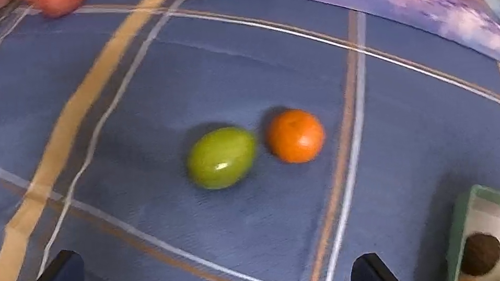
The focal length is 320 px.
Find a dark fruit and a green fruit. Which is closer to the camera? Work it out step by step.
Dark fruit: at (481, 254), depth ~ 15.6 cm
Green fruit: at (220, 160), depth ~ 20.8 cm
Depths: 15.6 < 20.8
Closer to the camera: dark fruit
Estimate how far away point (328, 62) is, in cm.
26.8
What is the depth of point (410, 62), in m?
0.264
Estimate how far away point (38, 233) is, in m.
0.222
